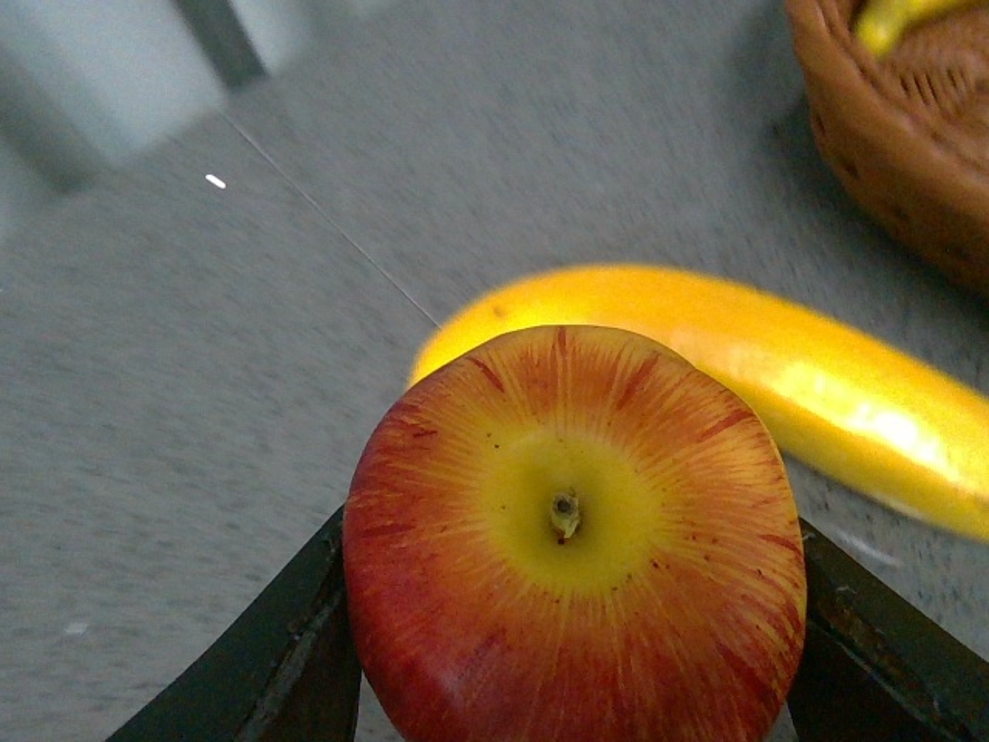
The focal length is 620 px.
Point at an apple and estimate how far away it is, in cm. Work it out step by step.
Pixel: (575, 547)
Edges: (343, 534), (799, 534)
Size in pixels = 799 - 343 = 456 px
Real size: about 5.4 cm
Depth = focal length * real size / size in pixels = 620 * 5.4 / 456 = 7.3 cm
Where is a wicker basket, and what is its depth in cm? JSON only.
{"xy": [898, 122], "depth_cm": 17.0}
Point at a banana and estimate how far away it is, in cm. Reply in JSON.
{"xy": [859, 410], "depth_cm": 15.9}
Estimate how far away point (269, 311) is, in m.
0.255
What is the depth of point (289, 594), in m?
0.069
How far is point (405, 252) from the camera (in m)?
0.260
